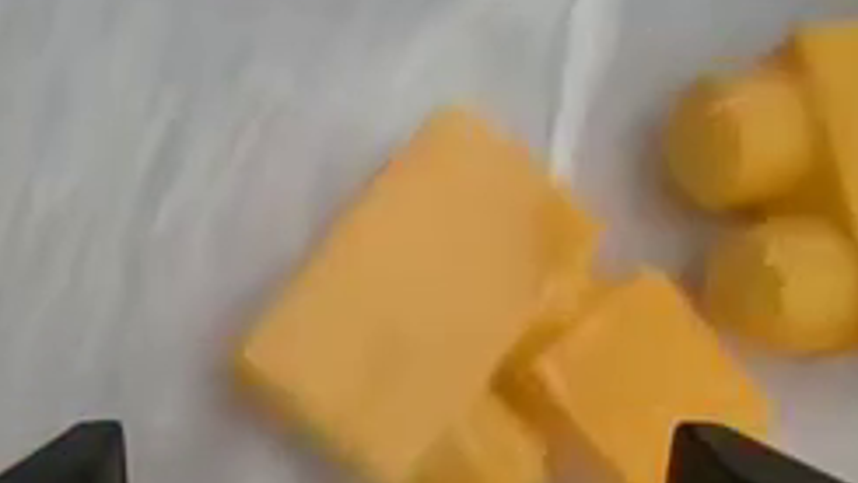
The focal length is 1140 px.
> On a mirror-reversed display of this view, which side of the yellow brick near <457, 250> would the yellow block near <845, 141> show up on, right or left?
Left.
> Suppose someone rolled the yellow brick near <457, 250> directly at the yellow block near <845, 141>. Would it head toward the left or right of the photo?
Right.
